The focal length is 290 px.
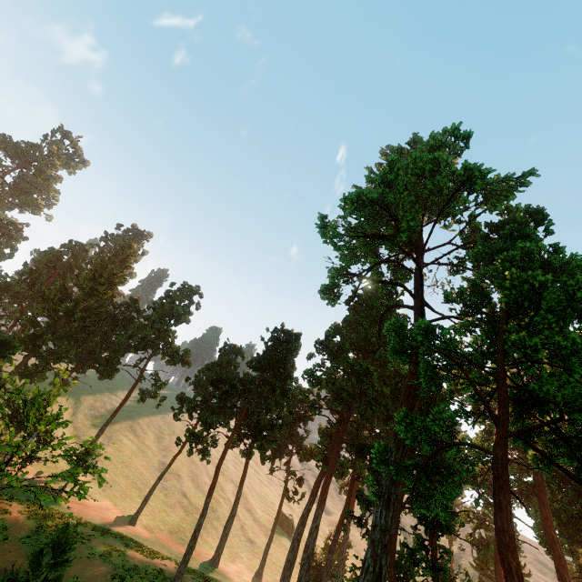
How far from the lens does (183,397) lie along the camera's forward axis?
130 feet

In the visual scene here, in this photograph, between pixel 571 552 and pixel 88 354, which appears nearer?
pixel 571 552

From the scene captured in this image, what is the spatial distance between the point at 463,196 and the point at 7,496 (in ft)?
162

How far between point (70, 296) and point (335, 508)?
266 feet

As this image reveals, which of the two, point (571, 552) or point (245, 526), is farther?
point (245, 526)

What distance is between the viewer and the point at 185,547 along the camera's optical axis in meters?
33.9

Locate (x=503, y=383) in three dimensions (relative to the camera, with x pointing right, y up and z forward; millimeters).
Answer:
(10358, -4503, 14195)

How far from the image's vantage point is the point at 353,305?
131 feet

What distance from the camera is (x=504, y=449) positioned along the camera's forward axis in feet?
39.4

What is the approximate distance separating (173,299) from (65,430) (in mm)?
33197

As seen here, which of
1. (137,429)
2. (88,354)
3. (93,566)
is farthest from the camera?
(137,429)

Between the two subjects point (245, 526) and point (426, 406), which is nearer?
point (426, 406)

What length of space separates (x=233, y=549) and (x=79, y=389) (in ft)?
173

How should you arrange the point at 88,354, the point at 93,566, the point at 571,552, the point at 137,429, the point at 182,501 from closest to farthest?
1. the point at 93,566
2. the point at 571,552
3. the point at 88,354
4. the point at 182,501
5. the point at 137,429

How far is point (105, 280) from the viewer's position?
45312 millimetres

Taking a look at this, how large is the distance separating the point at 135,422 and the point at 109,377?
94.3 ft

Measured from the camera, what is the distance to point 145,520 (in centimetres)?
3562

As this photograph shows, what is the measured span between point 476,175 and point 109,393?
87025 mm

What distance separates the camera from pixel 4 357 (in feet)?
76.1

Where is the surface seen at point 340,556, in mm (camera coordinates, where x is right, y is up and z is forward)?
(6184, -33192, 36312)

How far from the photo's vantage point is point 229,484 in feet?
192

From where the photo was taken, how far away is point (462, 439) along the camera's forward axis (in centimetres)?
3089

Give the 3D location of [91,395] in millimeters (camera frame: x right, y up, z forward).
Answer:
(-47501, -24779, 69250)
